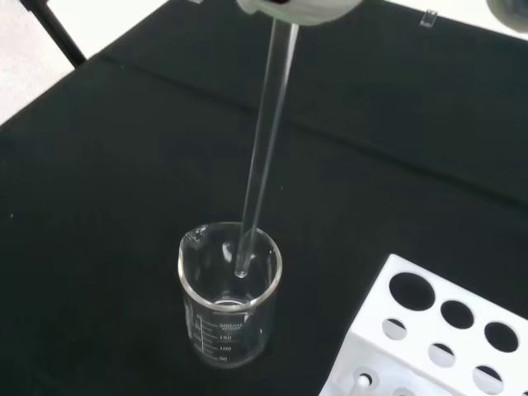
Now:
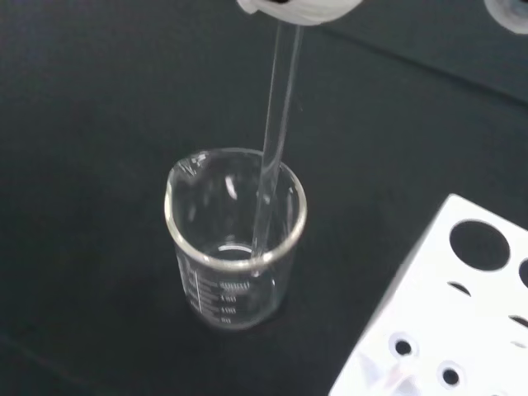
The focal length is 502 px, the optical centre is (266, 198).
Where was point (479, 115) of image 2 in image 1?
[424, 191]
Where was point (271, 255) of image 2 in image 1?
[255, 300]
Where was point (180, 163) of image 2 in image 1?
[187, 234]
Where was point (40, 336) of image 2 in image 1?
[73, 376]
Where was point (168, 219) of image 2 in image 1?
[181, 275]
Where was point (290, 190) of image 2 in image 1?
[270, 252]
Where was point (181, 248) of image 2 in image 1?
[191, 296]
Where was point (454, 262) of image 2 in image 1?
[393, 305]
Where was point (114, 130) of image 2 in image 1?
[130, 209]
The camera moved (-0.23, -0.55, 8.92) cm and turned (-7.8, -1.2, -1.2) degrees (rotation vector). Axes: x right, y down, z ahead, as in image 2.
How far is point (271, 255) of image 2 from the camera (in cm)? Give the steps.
In image 1: (255, 300)
Lens distortion: small
With the camera's turn undone = (255, 300) rotated by (7.8, 1.2, 1.2) degrees = (264, 230)
Parallax in y = 230 - 255 = -25 px
Pixels from centre = 230 - 198 = 32 px
Depth = (focal length * move down - pixels from centre * move ahead) / parallax = (502 * (-0.55) - 32 * 8.92) / (-25) = (-276.1 - 285.44) / (-25) = -561.54 / (-25) = 22.5 cm
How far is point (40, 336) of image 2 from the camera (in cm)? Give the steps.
In image 1: (73, 376)
Lens distortion: small
With the camera's turn undone = (73, 376) rotated by (7.8, 1.2, 1.2) degrees = (89, 297)
Parallax in x = 89 - 40 = 49 px
Pixels from centre = 89 - 266 = -177 px
Depth = (focal length * move right - pixels from centre * move ahead) / parallax = (502 * (-0.23) - (-177) * 8.92) / 49 = (-115.46 - (-1578.84)) / 49 = 1463.38 / 49 = 29.9 cm
